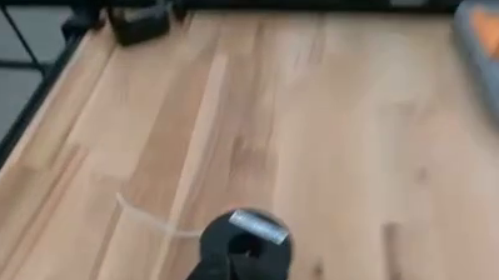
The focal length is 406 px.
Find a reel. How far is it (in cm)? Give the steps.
Position in the image: (250, 230)
Edges: (207, 226), (292, 253)
Size in the image = √((292 - 207)² + (253 - 226)²) = 89 px
Real size ≈ 6.4 cm
Depth = focal length × real size / size in the image = 406 × 6.4 / 89 = 29.2 cm
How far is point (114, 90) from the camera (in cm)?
46.9
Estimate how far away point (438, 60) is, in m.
0.453
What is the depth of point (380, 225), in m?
0.331
